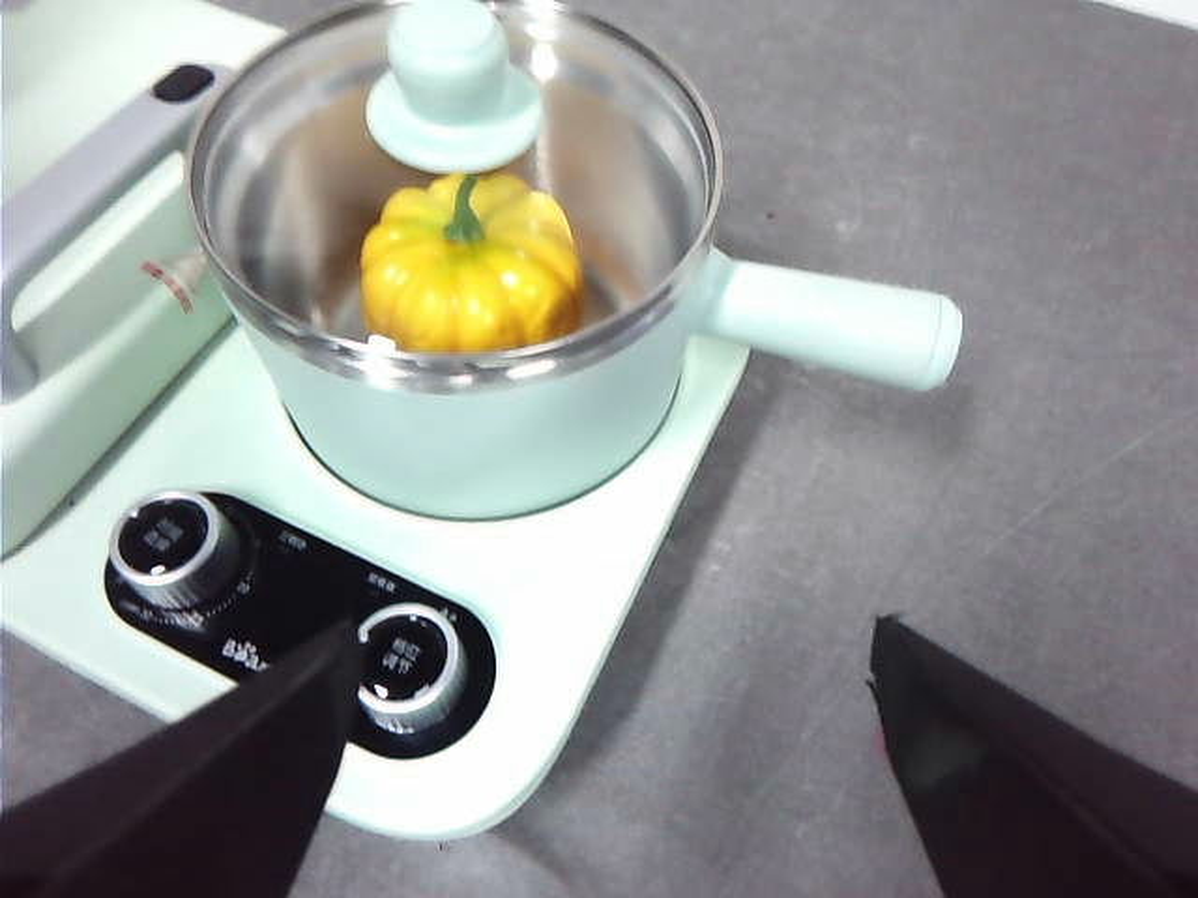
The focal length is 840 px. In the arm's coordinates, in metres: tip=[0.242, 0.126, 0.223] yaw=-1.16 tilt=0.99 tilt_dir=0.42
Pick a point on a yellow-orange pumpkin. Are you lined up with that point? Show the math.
Yellow-orange pumpkin: at (468, 262)
Going straight down, the gripper lands at: (619, 879)
Gap right in the picture ≈ -0.051 m
Gap up in the picture ≈ 0.168 m
Picture right, in the arm's axes = (cos(yaw), sin(yaw)) = (cos(-1.16), sin(-1.16)) = (0.399, -0.917)
Picture up, in the arm's axes = (-sin(yaw), cos(yaw)) = (0.917, 0.399)
Move = gap right × picture right + gap up × picture up = -0.051 × (0.399, -0.917) + 0.168 × (0.917, 0.399) = (0.134, 0.114) m
New position = tip + move = (0.242, 0.126) + (0.134, 0.114) = (0.376, 0.240) m
Distance to move = √(0.134² + 0.114²) = 0.176 m
Lined up (within 0.02 m)? 0.176 ≥ 0.02, so no
